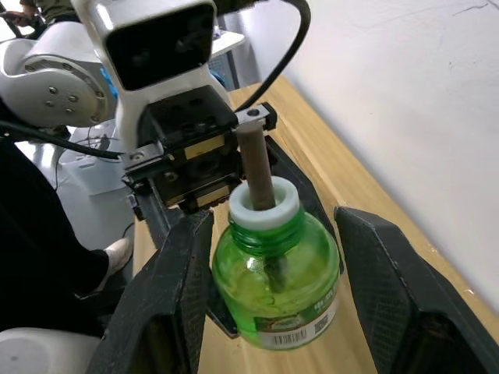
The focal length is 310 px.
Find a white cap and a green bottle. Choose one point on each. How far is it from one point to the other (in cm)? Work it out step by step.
White cap: at (248, 218), depth ≈ 8.9 cm
Green bottle: at (276, 261), depth ≈ 9.4 cm
Offset in the image plane ≈ 1.6 cm
Depth offset = 9.4 − 8.9 = 0.5 cm
Total distance = √(offset in the image plane² + depth offset²) = √(1.6² + 0.5²) = 1.7 cm
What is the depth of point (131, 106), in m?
0.136
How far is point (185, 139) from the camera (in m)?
0.125
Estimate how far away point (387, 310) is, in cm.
6.8
